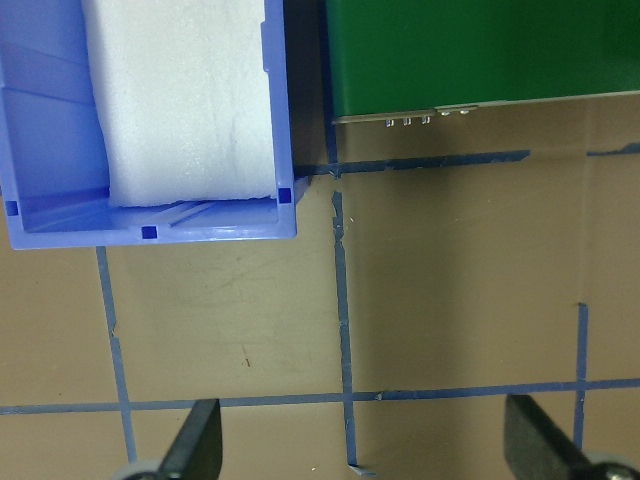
What left/right and up/down correction puts the blue bin at (54,167) dead ahead of the jaws? Left 22.0 centimetres, up 9.2 centimetres.
Approach-axis distance from fingertips to the blue bin at (54,167), please. 20.6 centimetres.
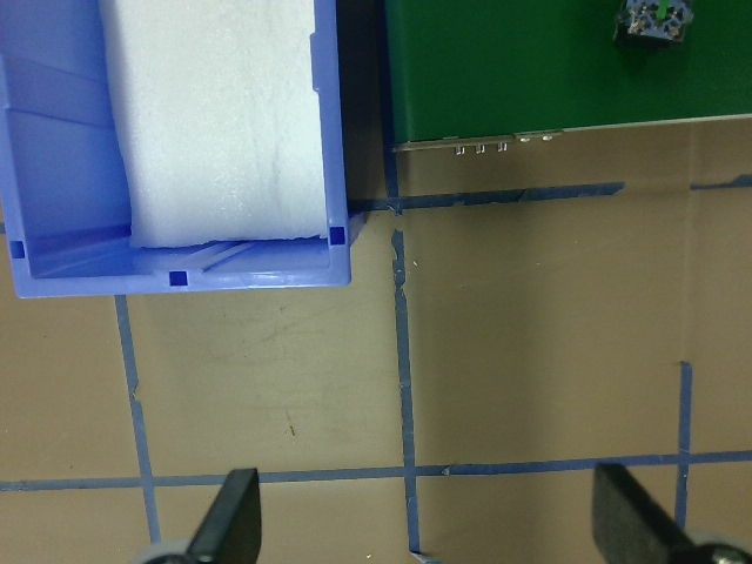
What left/right and up/down correction puts the blue bin at (64,185) dead ahead of the jaws? Left 21.9 centimetres, up 9.9 centimetres.
Approach-axis distance from fingertips to the blue bin at (64,185), please. 20.5 centimetres.
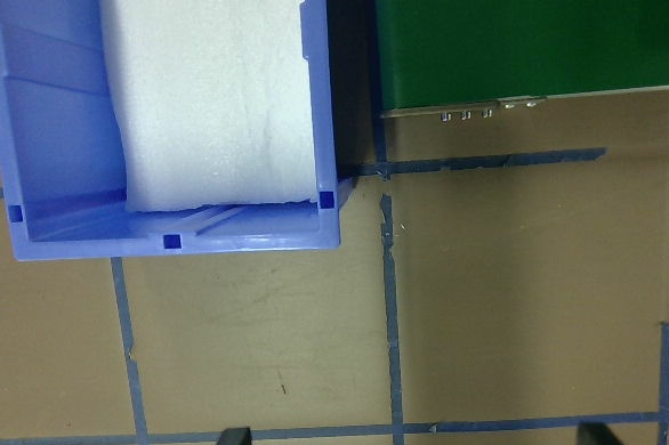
What left/right and up/down correction puts the blue bin at (62,158) dead ahead of the jaws? Left 22.0 centimetres, up 9.6 centimetres.
Approach-axis distance from fingertips to the blue bin at (62,158), please. 20.5 centimetres.
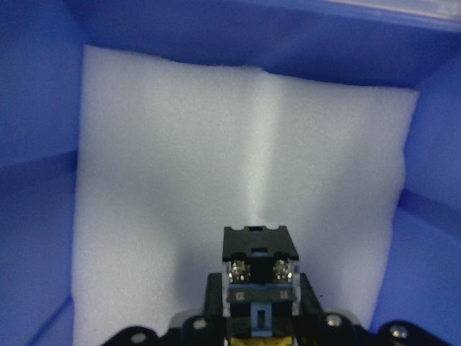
What left/right and up/down correction puts the blue bin at (325,41) dead ahead of the jaws? Right 3.0 centimetres, up 11.7 centimetres.
